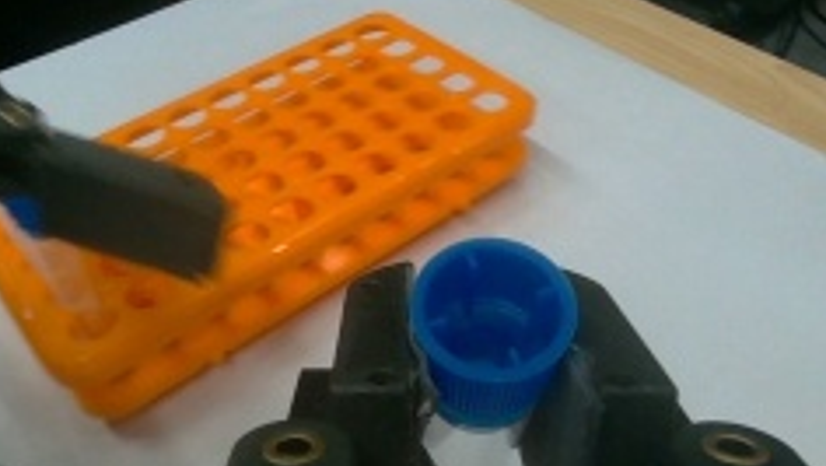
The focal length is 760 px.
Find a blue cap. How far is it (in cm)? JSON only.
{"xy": [491, 299], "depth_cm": 9.7}
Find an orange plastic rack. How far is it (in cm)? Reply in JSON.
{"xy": [351, 141], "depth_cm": 34.9}
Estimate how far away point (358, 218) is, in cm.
31.7
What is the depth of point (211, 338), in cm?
30.6
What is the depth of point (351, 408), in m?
0.077
